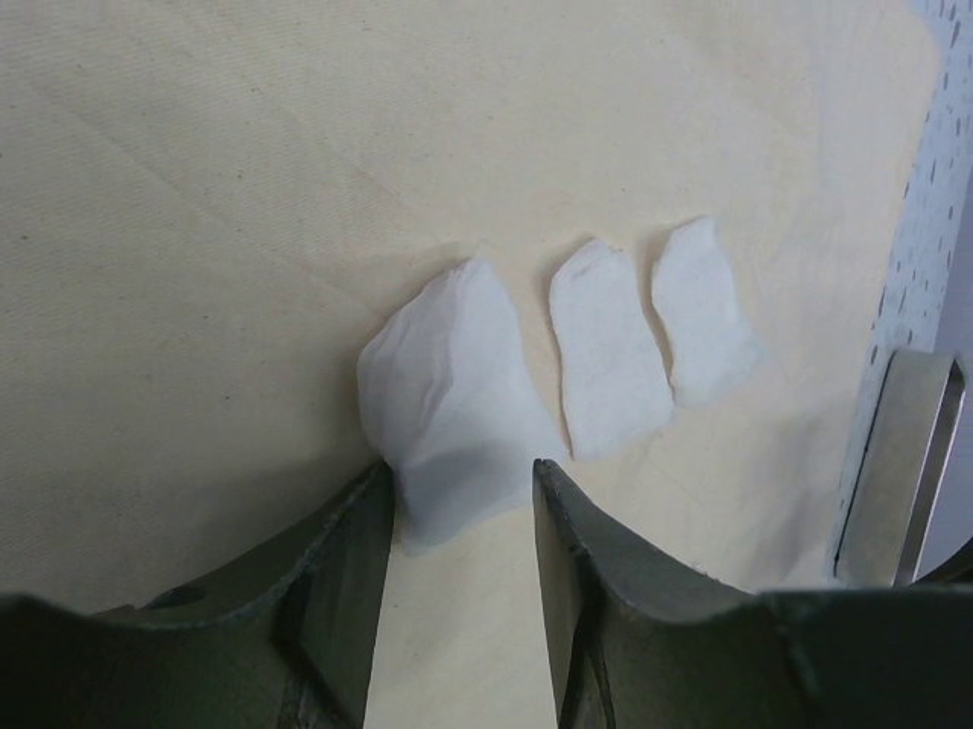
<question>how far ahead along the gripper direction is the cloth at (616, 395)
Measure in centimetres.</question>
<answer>4.9 centimetres</answer>
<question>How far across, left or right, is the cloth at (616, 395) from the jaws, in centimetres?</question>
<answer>Right by 5.0 centimetres</answer>
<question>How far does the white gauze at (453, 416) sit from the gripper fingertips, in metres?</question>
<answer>0.016 metres</answer>
